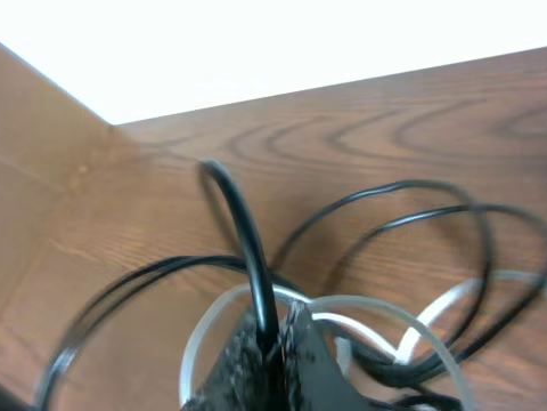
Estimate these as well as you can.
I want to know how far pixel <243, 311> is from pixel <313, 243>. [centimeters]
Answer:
12 centimeters
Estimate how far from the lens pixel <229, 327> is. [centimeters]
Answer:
About 45 centimeters from the camera.
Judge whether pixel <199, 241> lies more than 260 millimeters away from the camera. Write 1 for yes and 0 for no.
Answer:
1
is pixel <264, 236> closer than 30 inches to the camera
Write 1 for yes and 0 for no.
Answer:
1
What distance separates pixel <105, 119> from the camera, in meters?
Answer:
Estimated at 0.97 meters.
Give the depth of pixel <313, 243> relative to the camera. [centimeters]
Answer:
It's 44 centimeters away.
